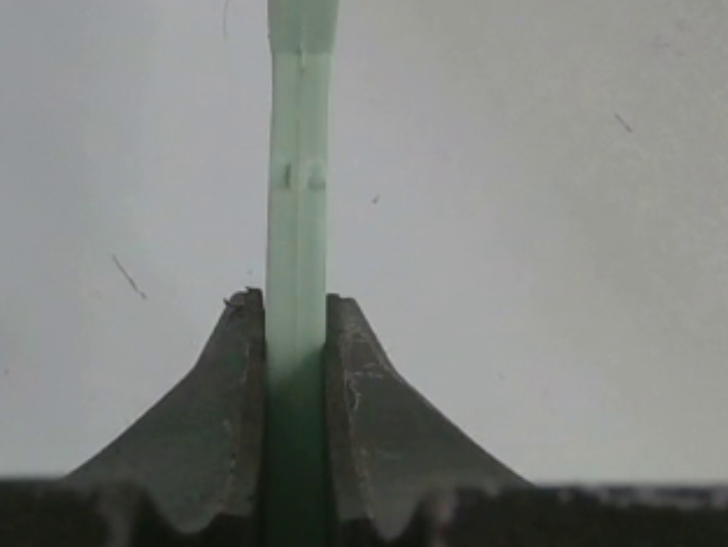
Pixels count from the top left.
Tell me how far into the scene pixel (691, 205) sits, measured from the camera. 41.5 cm
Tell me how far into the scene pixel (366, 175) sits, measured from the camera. 41.9 cm
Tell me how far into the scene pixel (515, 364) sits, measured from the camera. 42.4 cm
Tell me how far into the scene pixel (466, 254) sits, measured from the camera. 42.0 cm
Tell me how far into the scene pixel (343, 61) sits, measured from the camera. 41.4 cm
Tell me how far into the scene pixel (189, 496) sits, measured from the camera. 7.5 cm
